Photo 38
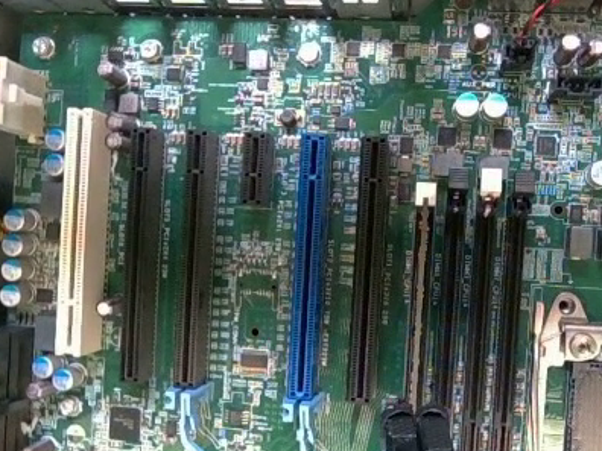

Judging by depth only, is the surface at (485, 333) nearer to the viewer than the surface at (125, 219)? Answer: yes
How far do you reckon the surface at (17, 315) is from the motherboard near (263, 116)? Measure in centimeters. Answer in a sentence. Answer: The distance separating the surface at (17, 315) and the motherboard near (263, 116) is roughly 11.8cm.
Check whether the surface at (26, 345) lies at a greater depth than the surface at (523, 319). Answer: yes
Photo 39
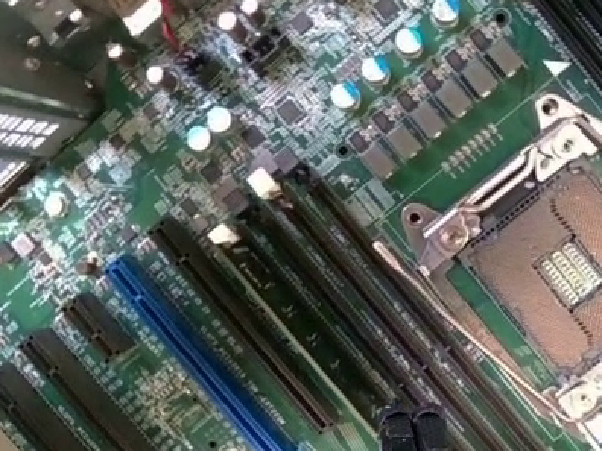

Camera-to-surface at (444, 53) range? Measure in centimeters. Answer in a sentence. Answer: The distance between the lens and the surface at (444, 53) is 19.3cm.
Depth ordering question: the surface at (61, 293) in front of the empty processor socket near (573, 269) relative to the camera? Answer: no
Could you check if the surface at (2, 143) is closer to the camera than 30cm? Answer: yes
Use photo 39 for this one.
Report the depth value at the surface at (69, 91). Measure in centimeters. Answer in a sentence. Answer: The distance from the camera to the surface at (69, 91) comes out to 20.2cm.
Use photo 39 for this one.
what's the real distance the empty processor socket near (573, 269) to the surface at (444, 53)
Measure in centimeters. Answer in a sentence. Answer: The actual distance between the empty processor socket near (573, 269) and the surface at (444, 53) is close to 8.2cm.
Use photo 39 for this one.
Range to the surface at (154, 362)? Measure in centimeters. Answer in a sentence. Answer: Seen from the camera, the surface at (154, 362) lies at a depth of 21.6cm.
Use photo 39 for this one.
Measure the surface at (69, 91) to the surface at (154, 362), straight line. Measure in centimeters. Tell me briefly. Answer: Straight-line distance, the surface at (69, 91) to the surface at (154, 362): 9.5cm.
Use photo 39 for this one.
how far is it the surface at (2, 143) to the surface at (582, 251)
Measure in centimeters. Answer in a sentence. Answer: The straight-line distance between the surface at (2, 143) and the surface at (582, 251) is 18.2cm.
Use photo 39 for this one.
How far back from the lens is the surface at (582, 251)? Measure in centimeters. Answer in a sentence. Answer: The surface at (582, 251) has a depth from the camera of 18.7cm.
